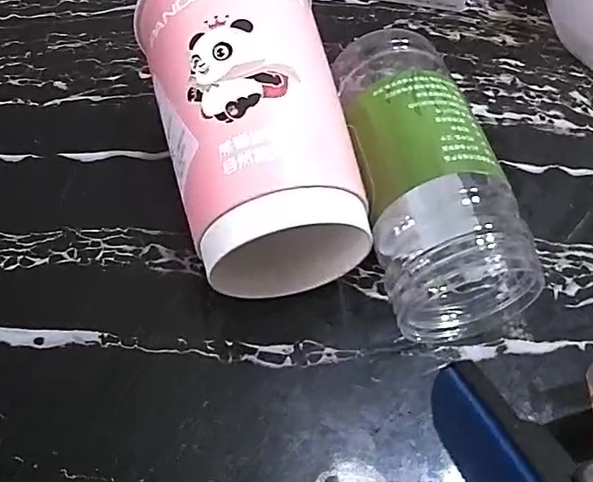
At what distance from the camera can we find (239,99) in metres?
0.18

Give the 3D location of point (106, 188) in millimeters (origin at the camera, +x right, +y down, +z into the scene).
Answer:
(-89, -24, 240)

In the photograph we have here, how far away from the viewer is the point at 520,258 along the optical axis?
0.18m

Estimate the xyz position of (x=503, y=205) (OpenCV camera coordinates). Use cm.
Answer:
(7.6, -1.2, 18.7)

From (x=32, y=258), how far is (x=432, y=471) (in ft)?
0.61

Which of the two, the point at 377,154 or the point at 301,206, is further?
the point at 377,154

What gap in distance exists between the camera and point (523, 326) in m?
0.22

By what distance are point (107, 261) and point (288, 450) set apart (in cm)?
10.9

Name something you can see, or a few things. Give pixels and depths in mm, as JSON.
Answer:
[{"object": "worktop", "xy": [63, 268], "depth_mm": 215}]

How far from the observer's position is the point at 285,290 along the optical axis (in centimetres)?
21.3

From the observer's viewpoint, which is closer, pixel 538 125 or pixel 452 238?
pixel 452 238

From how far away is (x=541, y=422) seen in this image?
19.5 cm

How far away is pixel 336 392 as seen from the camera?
0.20 m

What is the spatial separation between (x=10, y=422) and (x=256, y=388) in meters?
0.10

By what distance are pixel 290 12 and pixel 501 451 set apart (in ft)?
0.59

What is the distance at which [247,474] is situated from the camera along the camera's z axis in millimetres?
177

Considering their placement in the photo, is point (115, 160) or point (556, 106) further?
point (556, 106)

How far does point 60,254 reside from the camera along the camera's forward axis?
0.22 meters
